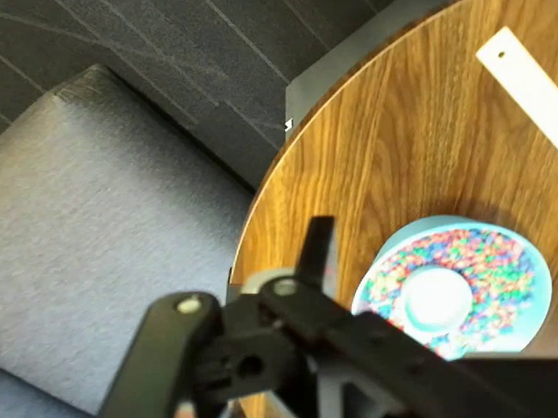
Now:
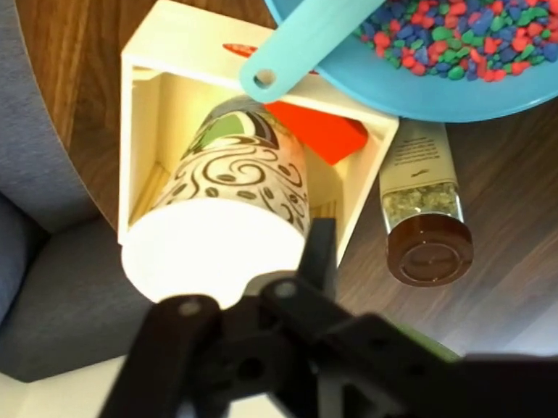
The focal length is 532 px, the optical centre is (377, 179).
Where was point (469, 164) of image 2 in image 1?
hidden
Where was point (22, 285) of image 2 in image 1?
out of view
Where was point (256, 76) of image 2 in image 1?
hidden
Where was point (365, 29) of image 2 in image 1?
hidden
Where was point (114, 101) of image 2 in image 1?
hidden
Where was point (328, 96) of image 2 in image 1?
hidden
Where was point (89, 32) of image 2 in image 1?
hidden
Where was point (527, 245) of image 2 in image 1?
hidden
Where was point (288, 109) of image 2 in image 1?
hidden
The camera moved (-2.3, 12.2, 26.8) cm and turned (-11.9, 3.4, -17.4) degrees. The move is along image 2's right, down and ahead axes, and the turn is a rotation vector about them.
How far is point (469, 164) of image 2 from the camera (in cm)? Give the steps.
Match in image 1: hidden, so can't triangulate
Depth by eye ≈ 36.3 cm
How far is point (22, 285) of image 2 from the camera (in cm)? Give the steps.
Match in image 1: out of view, so can't triangulate
Depth by eye ≈ 123.3 cm
